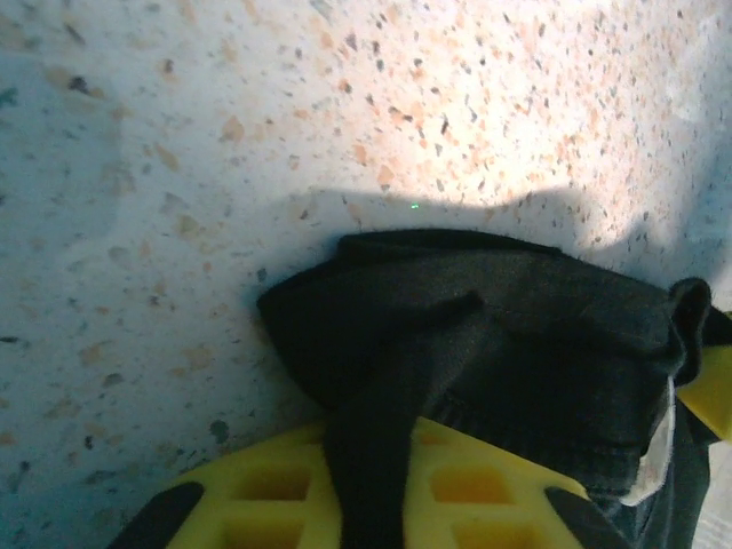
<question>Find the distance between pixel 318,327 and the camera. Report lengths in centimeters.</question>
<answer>7.9 cm</answer>
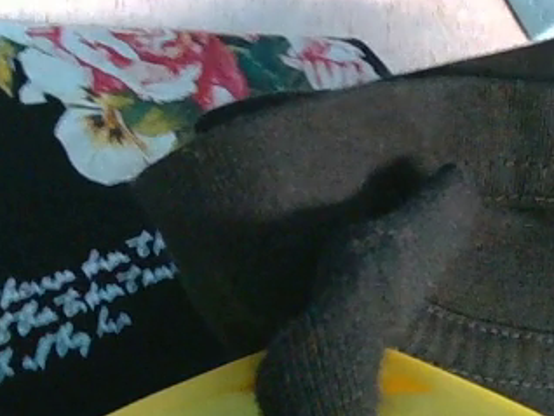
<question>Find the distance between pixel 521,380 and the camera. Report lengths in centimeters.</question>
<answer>11.6 cm</answer>
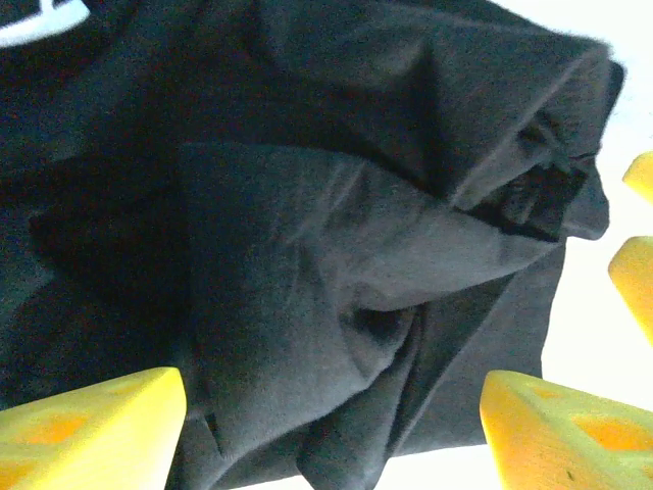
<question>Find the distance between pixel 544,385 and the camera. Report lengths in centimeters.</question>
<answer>8.0 cm</answer>
